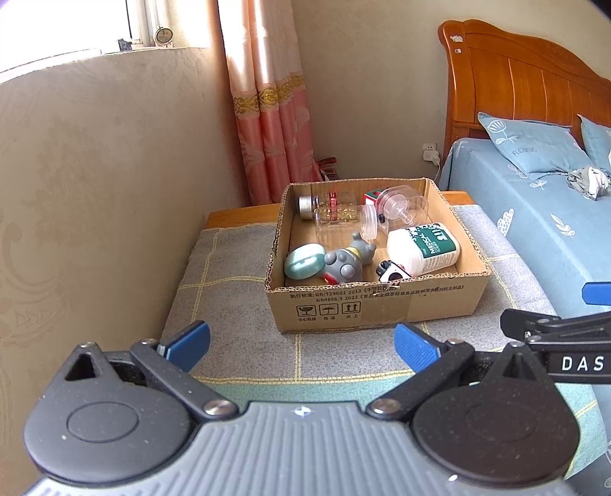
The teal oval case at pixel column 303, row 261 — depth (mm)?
360 mm

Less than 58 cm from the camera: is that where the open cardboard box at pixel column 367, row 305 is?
yes

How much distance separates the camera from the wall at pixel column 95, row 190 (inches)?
9.9 in

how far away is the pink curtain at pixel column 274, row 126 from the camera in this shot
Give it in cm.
71.1 cm

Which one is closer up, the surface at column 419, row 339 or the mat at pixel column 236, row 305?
the surface at column 419, row 339

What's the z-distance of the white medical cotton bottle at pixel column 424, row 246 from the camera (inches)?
13.3 in

